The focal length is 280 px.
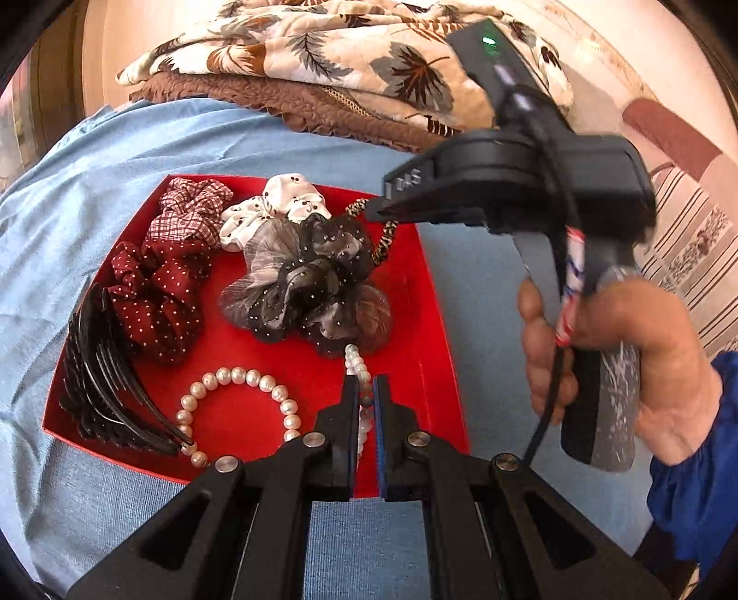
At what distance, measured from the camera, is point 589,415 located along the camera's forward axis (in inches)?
3.36

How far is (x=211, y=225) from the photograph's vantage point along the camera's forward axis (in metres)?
0.18

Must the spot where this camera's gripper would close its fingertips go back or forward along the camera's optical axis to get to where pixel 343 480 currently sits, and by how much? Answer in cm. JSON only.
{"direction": "back", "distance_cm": 6.4}

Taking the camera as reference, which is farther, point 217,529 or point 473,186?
point 473,186

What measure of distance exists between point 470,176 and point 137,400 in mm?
185

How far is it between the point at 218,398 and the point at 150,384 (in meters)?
0.04

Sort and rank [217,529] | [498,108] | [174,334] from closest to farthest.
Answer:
[217,529], [498,108], [174,334]

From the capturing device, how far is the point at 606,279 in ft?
0.26

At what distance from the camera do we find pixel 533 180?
7.2 cm

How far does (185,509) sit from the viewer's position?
0.04 m

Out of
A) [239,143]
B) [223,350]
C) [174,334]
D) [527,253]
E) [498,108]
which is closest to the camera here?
[498,108]

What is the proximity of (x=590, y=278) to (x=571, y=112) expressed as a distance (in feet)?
1.87

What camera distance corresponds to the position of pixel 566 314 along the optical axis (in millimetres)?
77

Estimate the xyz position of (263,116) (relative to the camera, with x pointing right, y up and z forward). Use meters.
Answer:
(-0.166, 0.309, 0.355)

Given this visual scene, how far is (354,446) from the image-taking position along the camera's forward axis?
3.13 inches

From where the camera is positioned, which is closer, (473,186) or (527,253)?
(473,186)

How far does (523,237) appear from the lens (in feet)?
0.34

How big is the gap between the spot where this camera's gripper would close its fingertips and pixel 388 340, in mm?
56

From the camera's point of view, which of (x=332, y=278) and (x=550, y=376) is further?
(x=332, y=278)

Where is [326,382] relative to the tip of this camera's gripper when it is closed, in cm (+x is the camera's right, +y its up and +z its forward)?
(-2.4, -0.9, 3.4)

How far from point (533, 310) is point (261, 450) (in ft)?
0.49

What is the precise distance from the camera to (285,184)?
20.2 cm

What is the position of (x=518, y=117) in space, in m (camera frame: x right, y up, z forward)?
(0.055, 0.069, 0.074)

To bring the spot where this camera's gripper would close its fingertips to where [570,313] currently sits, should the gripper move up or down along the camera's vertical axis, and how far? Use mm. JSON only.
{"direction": "up", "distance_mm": 33}

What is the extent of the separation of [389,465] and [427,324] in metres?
0.13

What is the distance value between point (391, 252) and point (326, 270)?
0.11m

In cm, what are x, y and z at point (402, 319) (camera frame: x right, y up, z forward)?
(2.6, -0.7, 21.1)
